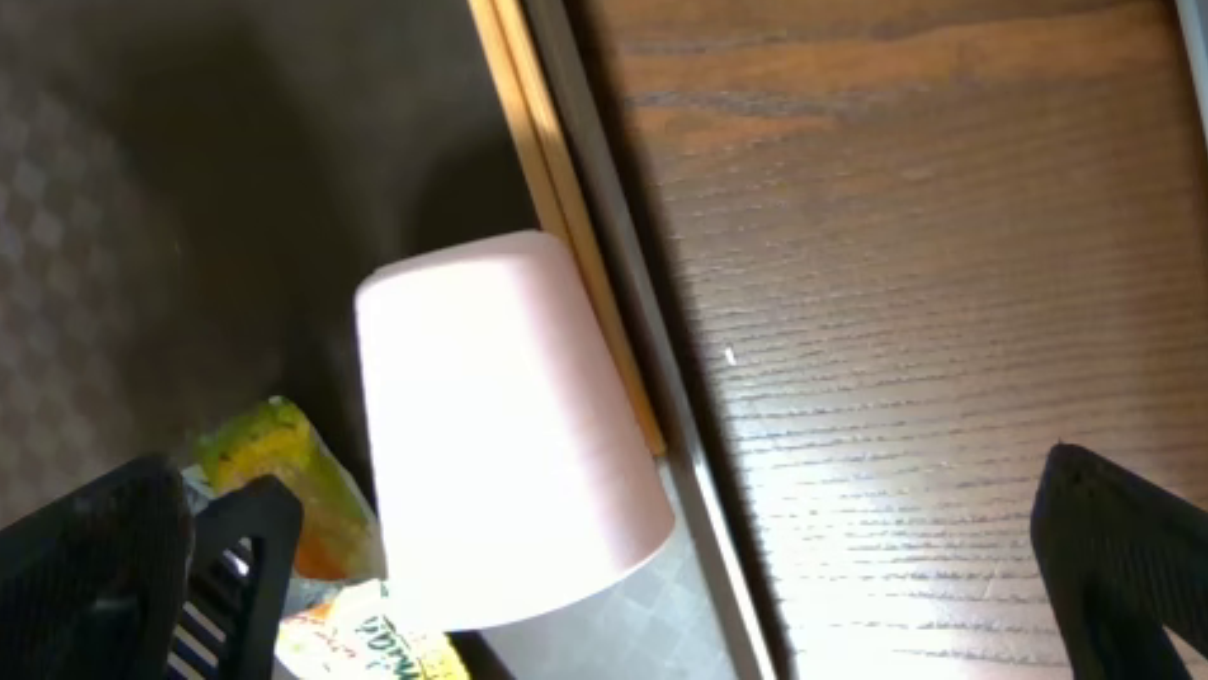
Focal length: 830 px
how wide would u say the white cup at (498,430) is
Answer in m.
Just about 0.066 m.
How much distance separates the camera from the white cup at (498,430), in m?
The white cup at (498,430) sits about 0.193 m away.
